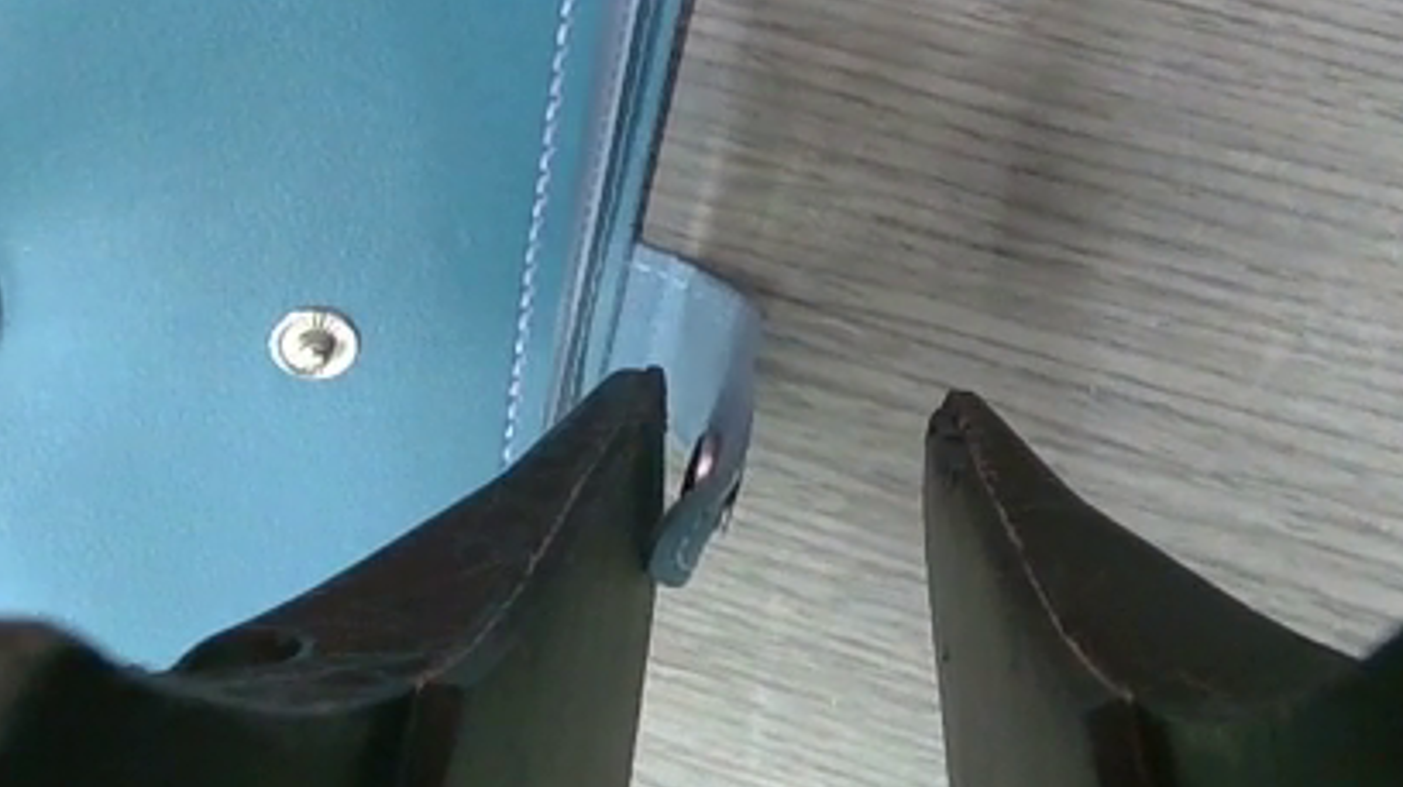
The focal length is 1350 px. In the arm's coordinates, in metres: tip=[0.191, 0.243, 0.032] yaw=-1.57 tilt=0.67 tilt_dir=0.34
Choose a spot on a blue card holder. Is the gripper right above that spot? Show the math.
Blue card holder: pixel (283, 122)
Where the gripper would land: (829, 364)
Error right in the image ≈ -0.044 m
Error up in the image ≈ 0.034 m
Image right, in the arm's axes = (cos(yaw), sin(yaw)) = (cos(-1.57), sin(-1.57)) = (0.001, -1.000)
Image up, in the arm's axes = (-sin(yaw), cos(yaw)) = (1.000, 0.001)
Move = error right × image right + error up × image up = -0.044 × (0.001, -1.000) + 0.034 × (1.000, 0.001) = (0.034, 0.044) m
New position = tip + move = (0.191, 0.243) + (0.034, 0.044) = (0.225, 0.287) m
Distance to move = √(0.034² + 0.044²) = 0.056 m
Lined up (within 0.02 m)? 0.056 ≥ 0.02, so no
